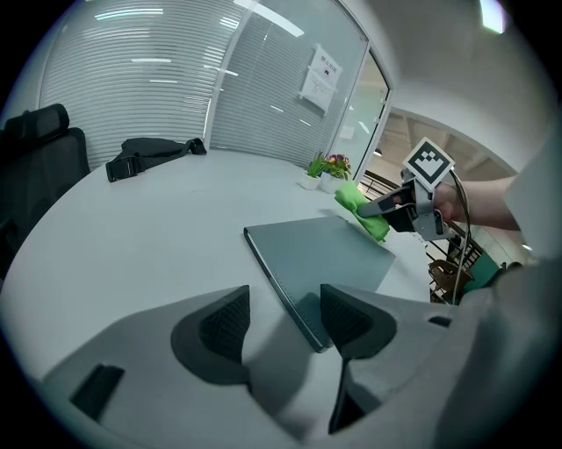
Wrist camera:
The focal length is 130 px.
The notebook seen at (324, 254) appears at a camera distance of 6.3 inches.
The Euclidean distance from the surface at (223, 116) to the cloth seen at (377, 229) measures 34.7 inches.
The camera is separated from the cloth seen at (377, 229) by 9.0 inches.
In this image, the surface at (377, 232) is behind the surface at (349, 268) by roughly 3.0 inches.
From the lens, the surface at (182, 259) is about 4.3 inches away.
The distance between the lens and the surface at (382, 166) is 121.0 inches.
